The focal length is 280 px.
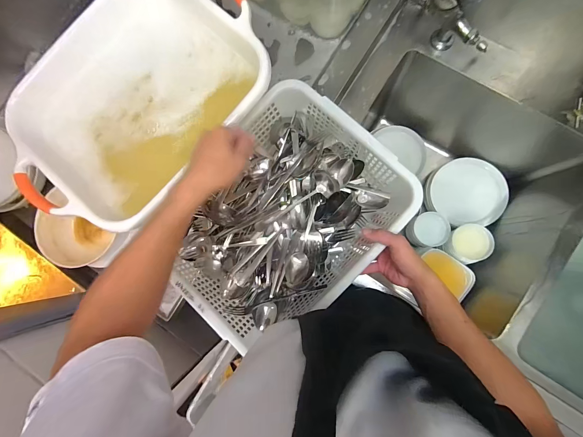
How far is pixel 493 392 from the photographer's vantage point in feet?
1.151

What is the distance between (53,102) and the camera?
52.7cm

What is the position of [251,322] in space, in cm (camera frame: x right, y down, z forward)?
(-7.9, 20.3, 54.8)

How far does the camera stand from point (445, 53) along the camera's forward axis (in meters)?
0.679

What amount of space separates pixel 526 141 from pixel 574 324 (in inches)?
20.04

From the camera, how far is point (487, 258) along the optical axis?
0.787m

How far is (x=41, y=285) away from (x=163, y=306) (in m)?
0.263

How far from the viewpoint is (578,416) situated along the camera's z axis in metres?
0.522

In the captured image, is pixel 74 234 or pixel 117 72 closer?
pixel 117 72

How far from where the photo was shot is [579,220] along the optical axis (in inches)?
23.66

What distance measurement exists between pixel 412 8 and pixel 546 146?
0.501 m

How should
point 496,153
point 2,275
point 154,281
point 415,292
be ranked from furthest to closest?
1. point 496,153
2. point 2,275
3. point 415,292
4. point 154,281

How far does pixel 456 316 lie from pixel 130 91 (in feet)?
2.299

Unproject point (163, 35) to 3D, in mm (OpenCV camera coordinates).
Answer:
(-244, -349, 535)

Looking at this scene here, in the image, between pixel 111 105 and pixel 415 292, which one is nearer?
pixel 415 292

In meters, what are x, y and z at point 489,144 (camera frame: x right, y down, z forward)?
(0.616, -0.230, 0.872)

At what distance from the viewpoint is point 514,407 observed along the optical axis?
0.338 m

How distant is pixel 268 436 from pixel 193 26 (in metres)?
0.640

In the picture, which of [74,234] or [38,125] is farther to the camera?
[74,234]

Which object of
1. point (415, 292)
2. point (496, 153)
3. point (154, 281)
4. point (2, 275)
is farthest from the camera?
point (496, 153)

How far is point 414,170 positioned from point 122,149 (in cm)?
81.6

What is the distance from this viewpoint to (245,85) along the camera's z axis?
0.539 m

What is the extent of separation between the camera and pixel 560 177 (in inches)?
29.17
